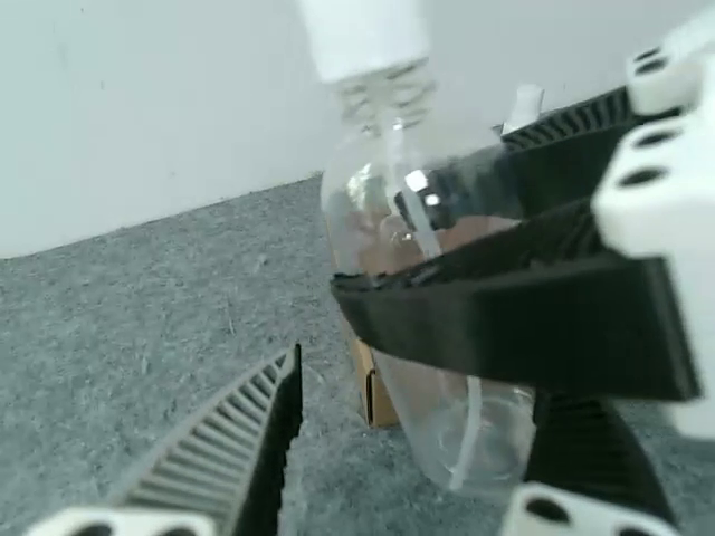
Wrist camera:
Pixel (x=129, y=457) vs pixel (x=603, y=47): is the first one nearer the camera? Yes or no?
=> Yes
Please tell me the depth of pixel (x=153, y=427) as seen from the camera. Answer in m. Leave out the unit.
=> 0.303
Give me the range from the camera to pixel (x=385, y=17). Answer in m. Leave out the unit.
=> 0.091
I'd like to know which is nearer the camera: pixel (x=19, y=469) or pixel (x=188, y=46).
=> pixel (x=19, y=469)
